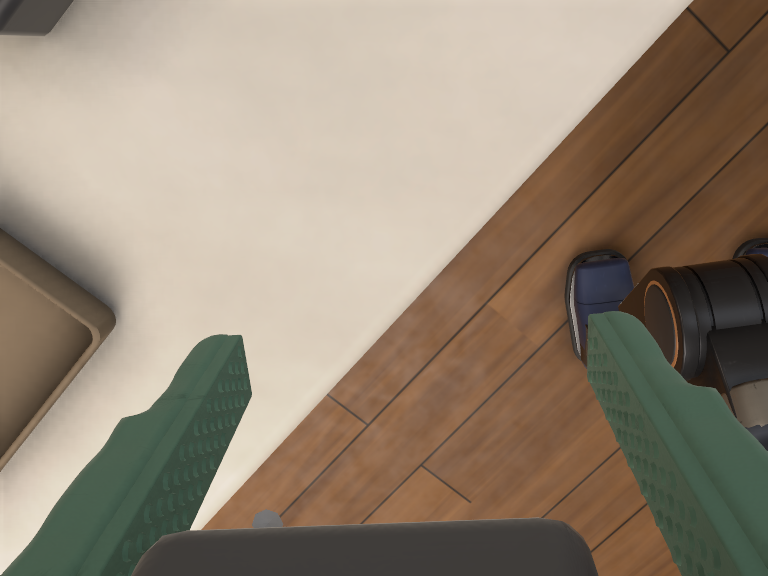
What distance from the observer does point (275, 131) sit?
312 mm

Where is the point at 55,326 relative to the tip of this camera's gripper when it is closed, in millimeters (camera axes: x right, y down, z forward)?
(-167, 3, 172)

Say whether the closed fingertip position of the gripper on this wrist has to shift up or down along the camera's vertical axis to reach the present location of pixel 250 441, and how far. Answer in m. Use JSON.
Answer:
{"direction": "down", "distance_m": 0.064}

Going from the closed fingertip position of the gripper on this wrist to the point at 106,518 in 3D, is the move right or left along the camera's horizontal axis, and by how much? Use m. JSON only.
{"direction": "left", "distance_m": 0.048}

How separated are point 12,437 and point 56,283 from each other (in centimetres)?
9.7

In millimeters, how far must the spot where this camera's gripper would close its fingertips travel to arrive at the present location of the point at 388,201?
165

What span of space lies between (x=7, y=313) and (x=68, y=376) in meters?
0.048

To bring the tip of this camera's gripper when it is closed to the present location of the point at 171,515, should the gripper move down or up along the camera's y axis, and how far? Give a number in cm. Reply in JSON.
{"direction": "down", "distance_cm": 2.2}

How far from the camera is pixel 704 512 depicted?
0.095 metres

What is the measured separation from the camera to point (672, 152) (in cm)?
104.9

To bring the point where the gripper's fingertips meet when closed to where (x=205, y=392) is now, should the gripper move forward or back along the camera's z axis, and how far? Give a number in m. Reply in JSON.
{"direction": "back", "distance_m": 0.027}

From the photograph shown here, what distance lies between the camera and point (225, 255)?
33.1 cm

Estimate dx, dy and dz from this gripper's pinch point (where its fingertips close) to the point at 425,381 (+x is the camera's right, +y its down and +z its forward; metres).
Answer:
(0.062, 0.140, 1.005)

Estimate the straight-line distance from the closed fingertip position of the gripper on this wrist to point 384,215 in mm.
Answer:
165

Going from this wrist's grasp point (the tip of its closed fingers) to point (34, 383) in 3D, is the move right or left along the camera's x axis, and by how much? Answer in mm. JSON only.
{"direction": "left", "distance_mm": 182}

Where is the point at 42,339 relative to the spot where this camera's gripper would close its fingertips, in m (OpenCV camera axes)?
(-0.174, 0.009, 0.174)

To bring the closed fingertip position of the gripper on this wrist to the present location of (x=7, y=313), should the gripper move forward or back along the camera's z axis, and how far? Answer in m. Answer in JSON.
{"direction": "forward", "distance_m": 0.170}

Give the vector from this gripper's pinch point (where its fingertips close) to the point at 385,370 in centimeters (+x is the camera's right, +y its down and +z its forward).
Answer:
(-0.5, 12.1, 99.9)

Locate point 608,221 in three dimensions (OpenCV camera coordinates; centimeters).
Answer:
(34.7, -10.3, 108.4)

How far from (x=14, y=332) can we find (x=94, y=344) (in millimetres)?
53
